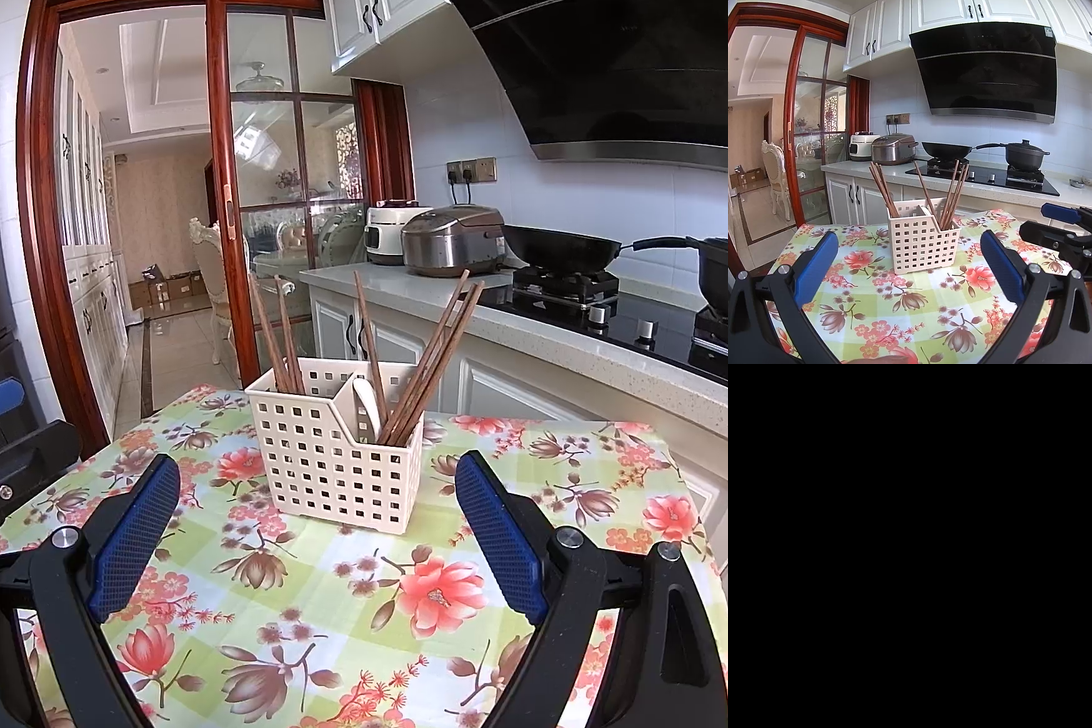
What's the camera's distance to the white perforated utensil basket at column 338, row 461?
Somewhere near 33.0 cm.
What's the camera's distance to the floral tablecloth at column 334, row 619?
Somewhere near 26.1 cm.
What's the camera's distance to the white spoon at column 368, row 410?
Somewhere near 36.2 cm.
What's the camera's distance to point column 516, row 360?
Somewhere near 67.6 cm.
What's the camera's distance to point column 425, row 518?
Somewhere near 36.9 cm.
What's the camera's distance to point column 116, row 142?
Somewhere near 349.6 cm.
